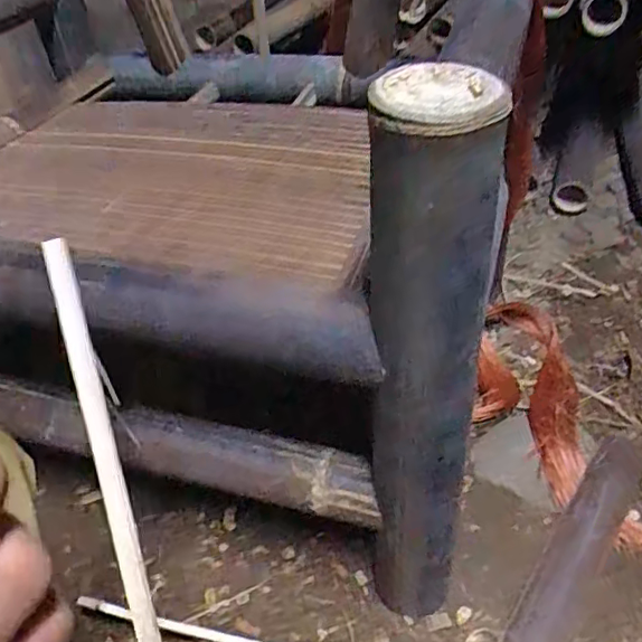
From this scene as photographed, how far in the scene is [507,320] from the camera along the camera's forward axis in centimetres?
86.8

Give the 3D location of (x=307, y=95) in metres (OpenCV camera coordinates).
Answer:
(-0.017, -0.272, 0.761)

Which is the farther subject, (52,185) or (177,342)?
(52,185)

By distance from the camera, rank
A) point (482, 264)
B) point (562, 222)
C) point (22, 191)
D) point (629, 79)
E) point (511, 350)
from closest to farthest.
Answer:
point (482, 264), point (22, 191), point (511, 350), point (562, 222), point (629, 79)

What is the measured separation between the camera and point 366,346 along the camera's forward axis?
0.401 metres

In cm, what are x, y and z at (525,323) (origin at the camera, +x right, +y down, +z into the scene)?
(28.0, 0.4, 86.3)

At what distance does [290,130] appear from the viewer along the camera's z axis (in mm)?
652

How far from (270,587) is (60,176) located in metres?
0.454

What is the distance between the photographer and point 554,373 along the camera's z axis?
80.8cm

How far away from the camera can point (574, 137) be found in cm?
120.2

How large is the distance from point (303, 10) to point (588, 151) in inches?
25.65

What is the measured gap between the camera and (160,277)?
0.447 meters

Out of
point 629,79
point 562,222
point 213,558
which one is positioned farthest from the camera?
point 629,79

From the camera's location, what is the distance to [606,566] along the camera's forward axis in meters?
0.621

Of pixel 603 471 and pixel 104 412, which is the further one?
pixel 603 471

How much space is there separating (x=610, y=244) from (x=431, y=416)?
72.3 cm

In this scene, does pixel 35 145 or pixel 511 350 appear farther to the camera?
pixel 511 350

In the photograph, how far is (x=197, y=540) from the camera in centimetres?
66.1

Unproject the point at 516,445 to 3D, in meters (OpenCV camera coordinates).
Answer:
(0.226, 0.145, 0.730)

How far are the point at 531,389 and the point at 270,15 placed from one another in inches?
35.98

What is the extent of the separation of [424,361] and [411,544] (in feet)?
0.649

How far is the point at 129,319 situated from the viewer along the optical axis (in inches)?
17.17

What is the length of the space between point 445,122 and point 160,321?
0.780 feet
